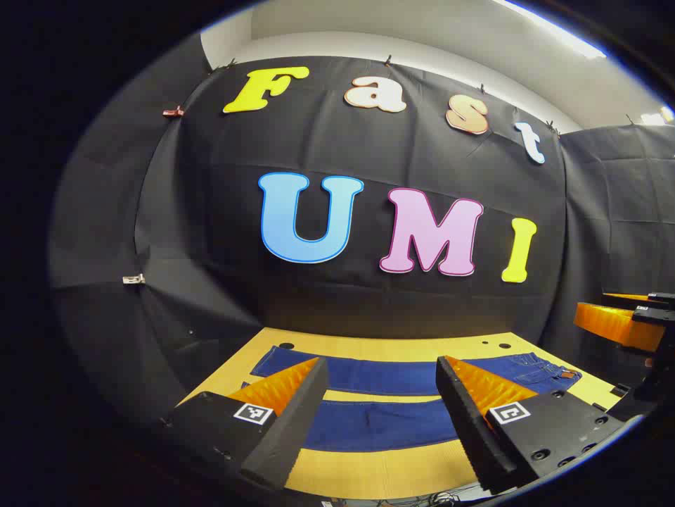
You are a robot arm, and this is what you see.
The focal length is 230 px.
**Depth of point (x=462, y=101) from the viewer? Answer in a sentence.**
The distance between the lens and point (x=462, y=101) is 24.5 in.

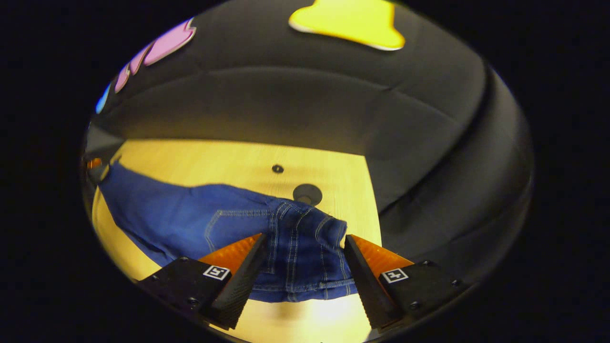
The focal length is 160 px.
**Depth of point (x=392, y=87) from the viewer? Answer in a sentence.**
The distance between the lens and point (x=392, y=87) is 8.3 in.

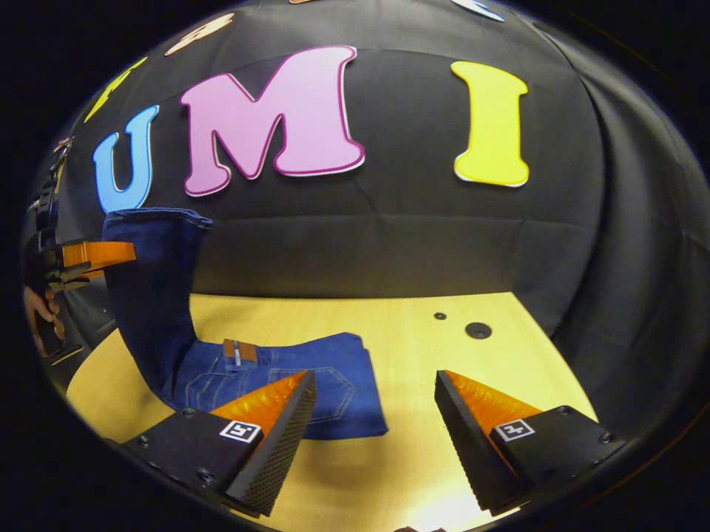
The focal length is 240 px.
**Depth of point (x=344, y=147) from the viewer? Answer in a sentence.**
The distance between the lens and point (x=344, y=147) is 13.5 in.

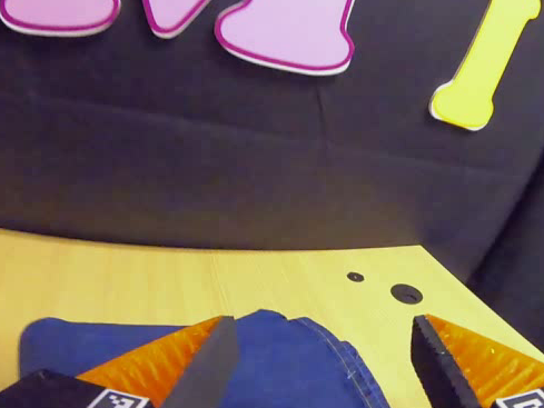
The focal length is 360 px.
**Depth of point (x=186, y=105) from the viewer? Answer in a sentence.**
The distance between the lens and point (x=186, y=105) is 14.9 in.

